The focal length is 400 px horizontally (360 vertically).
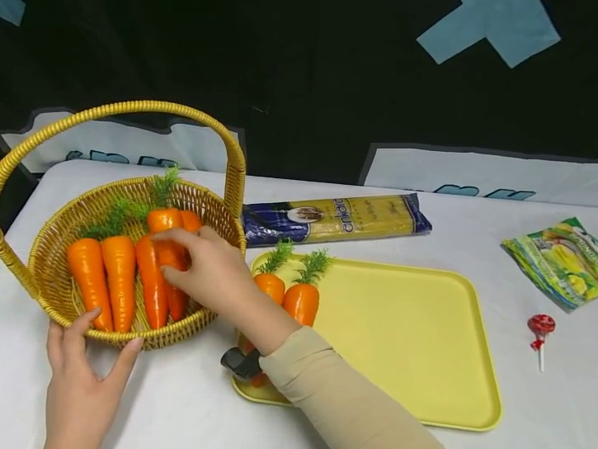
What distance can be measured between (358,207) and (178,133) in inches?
11.91

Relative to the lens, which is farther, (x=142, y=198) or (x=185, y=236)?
(x=142, y=198)

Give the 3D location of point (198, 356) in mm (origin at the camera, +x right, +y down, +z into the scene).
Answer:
(-121, 177, 469)

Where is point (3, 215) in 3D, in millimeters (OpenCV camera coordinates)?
(-427, -15, 545)

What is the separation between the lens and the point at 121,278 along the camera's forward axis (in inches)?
18.81

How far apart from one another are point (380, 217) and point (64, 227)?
44.0cm

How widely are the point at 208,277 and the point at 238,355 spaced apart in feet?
0.334

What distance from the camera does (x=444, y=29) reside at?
452mm

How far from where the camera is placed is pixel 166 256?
45.8 cm

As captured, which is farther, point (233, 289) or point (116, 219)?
point (116, 219)

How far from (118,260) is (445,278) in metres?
0.437

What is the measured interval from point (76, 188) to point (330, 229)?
0.415 meters

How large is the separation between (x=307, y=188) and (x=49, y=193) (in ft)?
1.364

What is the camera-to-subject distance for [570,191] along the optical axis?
0.678 m

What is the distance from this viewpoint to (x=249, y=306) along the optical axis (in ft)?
1.251

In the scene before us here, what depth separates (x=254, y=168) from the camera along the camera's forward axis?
25.60 inches

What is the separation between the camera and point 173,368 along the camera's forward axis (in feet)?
1.486

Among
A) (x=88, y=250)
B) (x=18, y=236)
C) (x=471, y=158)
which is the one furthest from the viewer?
(x=471, y=158)

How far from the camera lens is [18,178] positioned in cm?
58.2

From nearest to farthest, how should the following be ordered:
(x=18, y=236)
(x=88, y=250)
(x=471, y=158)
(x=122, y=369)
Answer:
(x=122, y=369)
(x=88, y=250)
(x=18, y=236)
(x=471, y=158)

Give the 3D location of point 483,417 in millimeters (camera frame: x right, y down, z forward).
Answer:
(204, 240, 464)

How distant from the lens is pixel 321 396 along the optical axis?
34.7 centimetres

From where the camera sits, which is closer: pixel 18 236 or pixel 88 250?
pixel 88 250
